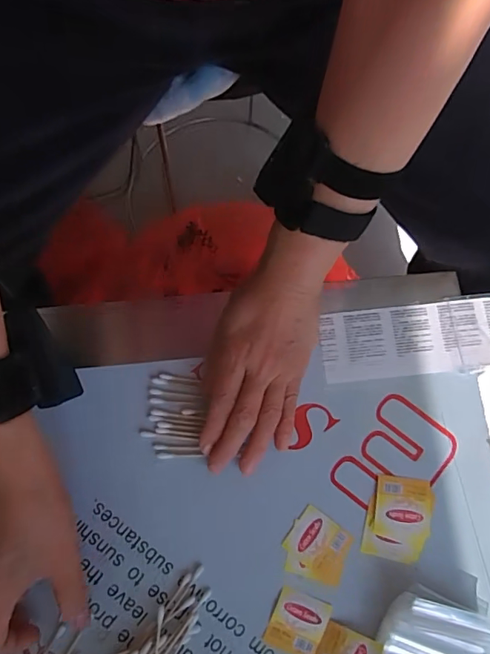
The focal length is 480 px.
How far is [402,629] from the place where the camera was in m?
0.319

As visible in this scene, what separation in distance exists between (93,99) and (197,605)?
0.421m

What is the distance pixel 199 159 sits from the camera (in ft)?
3.188

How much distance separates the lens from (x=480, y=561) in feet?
1.160

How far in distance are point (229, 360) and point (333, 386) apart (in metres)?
0.095

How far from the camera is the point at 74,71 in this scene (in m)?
0.418

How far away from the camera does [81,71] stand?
0.421m

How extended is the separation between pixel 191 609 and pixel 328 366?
215 mm

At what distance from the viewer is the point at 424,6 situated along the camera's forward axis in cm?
23.0

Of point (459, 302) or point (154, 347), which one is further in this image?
point (154, 347)

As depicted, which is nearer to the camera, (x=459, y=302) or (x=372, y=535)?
(x=372, y=535)

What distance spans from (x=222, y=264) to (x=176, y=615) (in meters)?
0.567

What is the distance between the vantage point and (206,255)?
31.39 inches

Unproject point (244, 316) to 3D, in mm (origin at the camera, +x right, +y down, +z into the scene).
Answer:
(-1, -7, 364)

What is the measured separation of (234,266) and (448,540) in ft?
1.809

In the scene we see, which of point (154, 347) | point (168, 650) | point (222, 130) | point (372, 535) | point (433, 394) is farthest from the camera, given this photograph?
point (222, 130)

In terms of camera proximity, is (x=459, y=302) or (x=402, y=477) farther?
(x=459, y=302)

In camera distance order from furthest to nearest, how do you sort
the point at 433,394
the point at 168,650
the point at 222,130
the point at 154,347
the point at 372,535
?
1. the point at 222,130
2. the point at 154,347
3. the point at 433,394
4. the point at 372,535
5. the point at 168,650

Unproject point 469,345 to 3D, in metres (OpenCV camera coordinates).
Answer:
(0.186, 0.017, 0.401)

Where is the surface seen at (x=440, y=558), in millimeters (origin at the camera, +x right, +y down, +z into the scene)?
(150, 178, 354)

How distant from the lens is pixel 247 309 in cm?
36.5

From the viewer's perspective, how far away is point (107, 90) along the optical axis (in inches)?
17.04

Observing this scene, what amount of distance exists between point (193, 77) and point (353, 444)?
379mm
